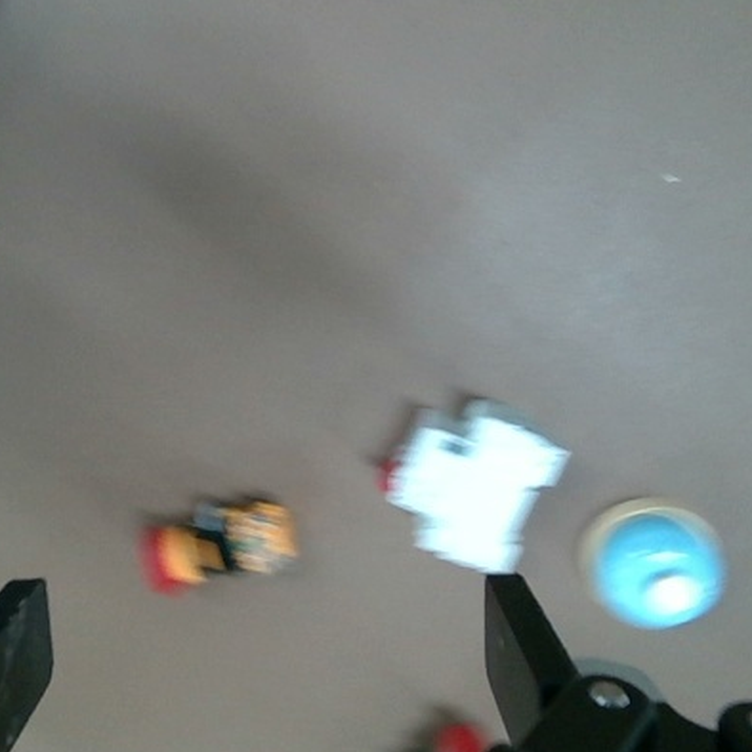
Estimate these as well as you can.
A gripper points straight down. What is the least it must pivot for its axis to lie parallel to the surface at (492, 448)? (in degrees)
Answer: 87
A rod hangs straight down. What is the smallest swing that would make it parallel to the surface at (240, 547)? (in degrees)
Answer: 83
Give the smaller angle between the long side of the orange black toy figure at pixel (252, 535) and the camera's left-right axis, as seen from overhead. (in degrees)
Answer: 13
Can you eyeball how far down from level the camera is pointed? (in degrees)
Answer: 75
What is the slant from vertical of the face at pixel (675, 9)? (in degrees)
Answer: 90
